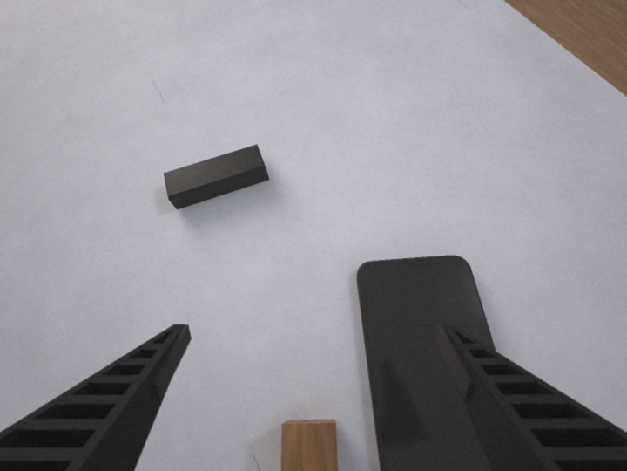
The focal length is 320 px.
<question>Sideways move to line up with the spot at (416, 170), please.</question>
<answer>Right by 77 mm.</answer>
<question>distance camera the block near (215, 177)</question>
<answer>219 mm.</answer>
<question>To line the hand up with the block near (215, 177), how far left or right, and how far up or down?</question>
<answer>Left by 68 mm, up by 24 mm.</answer>
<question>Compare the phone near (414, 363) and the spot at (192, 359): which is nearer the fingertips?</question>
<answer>The phone near (414, 363).</answer>
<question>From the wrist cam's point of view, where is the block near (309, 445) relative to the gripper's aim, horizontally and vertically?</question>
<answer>Left by 2 mm, down by 65 mm.</answer>
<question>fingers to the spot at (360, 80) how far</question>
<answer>243 mm.</answer>
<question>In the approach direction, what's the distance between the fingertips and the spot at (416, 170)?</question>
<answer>144 mm.</answer>
